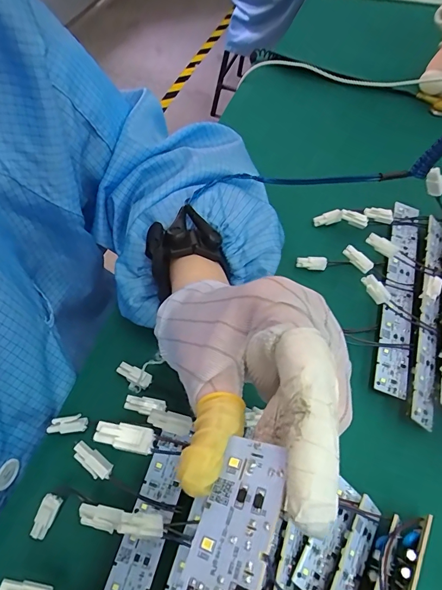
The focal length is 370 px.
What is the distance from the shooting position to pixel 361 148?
64.0cm

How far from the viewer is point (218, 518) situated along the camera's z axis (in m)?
0.113

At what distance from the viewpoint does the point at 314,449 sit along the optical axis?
106 millimetres

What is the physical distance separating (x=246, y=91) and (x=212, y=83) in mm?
1552

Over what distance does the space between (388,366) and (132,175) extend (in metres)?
0.251

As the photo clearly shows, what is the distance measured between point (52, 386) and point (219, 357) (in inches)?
6.78

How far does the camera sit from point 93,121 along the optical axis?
0.274m

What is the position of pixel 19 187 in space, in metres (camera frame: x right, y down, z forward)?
(-0.132, -0.070, 0.242)

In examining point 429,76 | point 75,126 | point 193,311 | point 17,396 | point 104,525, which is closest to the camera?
point 193,311

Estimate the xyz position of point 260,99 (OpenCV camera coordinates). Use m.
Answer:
(0.072, -0.351, 0.663)

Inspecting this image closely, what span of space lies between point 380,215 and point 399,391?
16.1 cm

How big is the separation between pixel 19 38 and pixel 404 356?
0.319 metres

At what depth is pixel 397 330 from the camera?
29.3 cm

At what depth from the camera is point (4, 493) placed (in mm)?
251

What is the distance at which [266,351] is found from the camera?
135 mm

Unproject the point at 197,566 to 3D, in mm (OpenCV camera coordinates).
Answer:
(-7, 79, 107)

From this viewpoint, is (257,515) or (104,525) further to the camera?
(104,525)

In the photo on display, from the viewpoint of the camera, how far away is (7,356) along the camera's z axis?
0.220 meters

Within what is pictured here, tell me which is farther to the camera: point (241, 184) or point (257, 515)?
point (241, 184)

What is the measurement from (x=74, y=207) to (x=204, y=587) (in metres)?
0.244

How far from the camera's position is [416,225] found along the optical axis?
0.354m

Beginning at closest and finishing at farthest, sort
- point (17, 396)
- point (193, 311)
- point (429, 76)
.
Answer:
point (193, 311), point (17, 396), point (429, 76)
